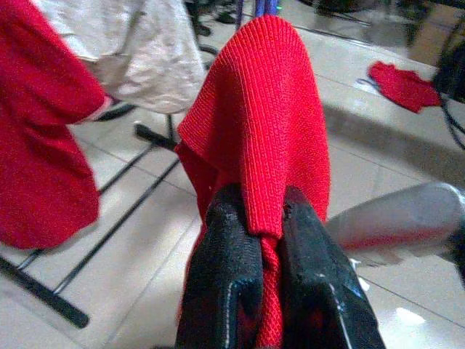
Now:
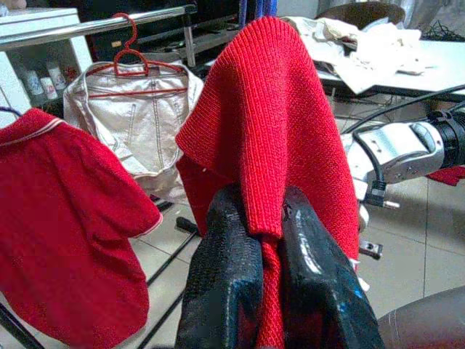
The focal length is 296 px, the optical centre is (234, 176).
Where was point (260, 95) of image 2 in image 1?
moved
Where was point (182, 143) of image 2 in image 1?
on the gripper
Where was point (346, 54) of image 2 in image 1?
out of view
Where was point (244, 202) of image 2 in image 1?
on the gripper
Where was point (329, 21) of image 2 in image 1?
out of view
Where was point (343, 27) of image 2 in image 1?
out of view
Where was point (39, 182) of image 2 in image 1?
out of view
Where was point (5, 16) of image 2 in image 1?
out of view
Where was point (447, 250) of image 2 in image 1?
[398, 171]
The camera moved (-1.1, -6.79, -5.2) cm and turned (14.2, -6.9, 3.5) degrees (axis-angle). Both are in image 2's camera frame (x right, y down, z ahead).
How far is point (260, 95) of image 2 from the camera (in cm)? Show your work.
In image 1: it moved, so can't triangulate
Depth by eye ~ 7.8 cm
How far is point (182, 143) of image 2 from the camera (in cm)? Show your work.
In image 1: it moves with the camera, so can't triangulate
Depth by eye ~ 10.2 cm
